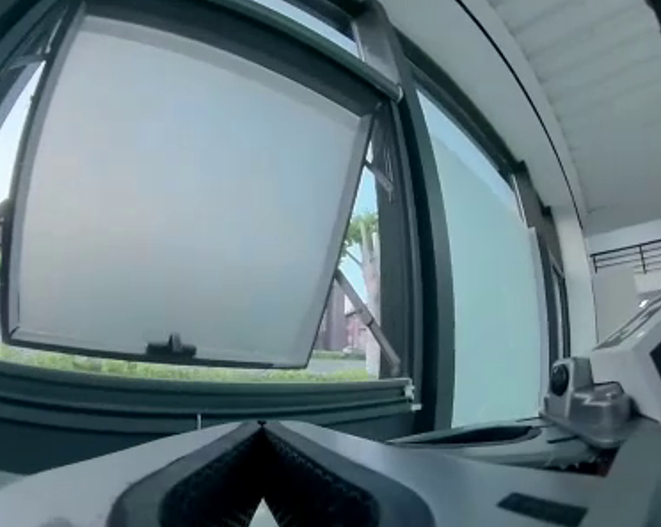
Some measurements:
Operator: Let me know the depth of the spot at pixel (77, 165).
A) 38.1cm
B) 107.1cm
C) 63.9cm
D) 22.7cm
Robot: A) 38.1cm
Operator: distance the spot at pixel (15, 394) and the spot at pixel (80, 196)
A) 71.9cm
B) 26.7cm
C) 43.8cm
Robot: C) 43.8cm
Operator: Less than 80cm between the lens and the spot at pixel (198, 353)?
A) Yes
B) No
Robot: A) Yes
